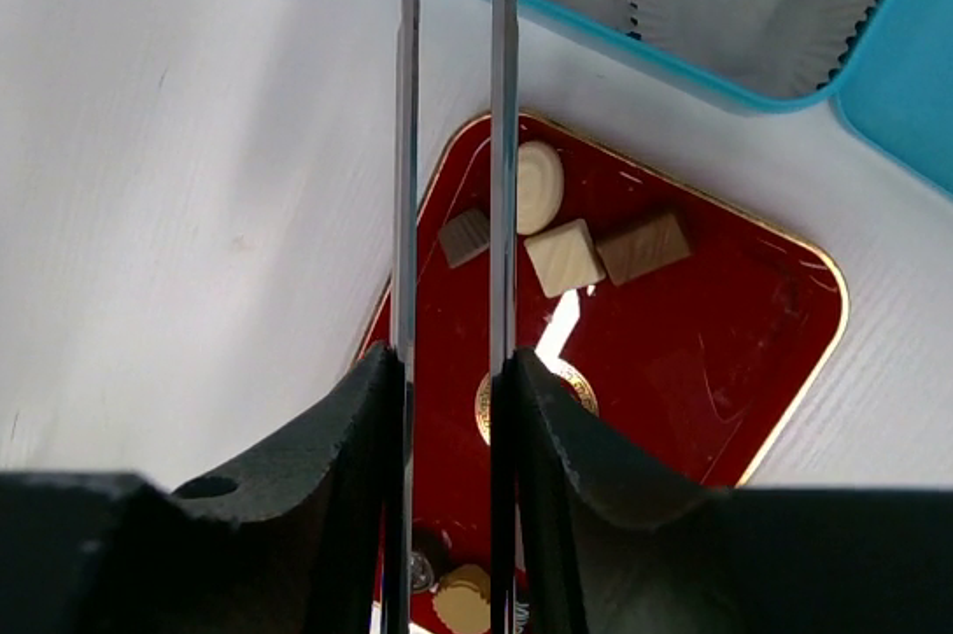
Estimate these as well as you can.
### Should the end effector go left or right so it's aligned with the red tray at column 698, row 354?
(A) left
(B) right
B

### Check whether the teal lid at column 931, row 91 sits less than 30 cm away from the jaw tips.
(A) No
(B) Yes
B

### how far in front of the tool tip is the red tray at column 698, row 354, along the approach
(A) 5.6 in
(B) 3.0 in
B

